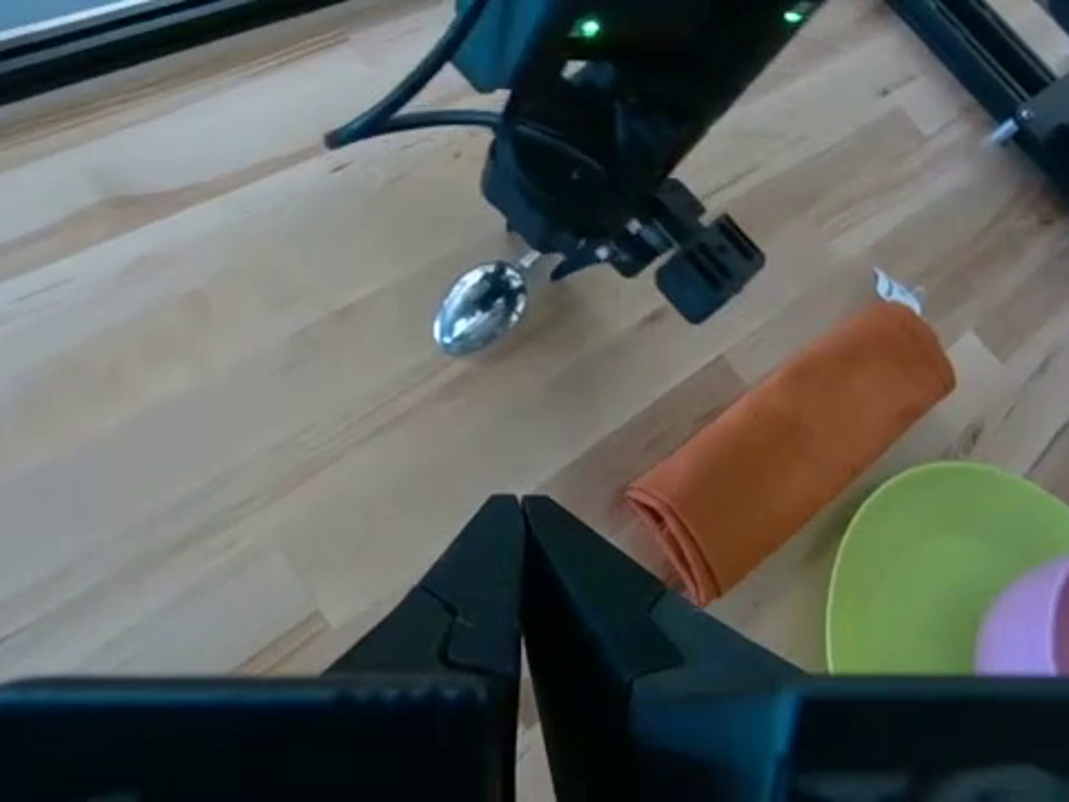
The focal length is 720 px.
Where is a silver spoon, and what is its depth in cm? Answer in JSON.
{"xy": [488, 299], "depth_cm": 39.9}
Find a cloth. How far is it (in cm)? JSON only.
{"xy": [724, 500], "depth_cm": 37.6}
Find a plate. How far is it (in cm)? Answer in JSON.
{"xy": [958, 524], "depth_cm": 43.9}
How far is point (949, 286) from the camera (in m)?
0.523
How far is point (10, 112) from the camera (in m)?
0.372
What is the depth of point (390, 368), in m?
0.380
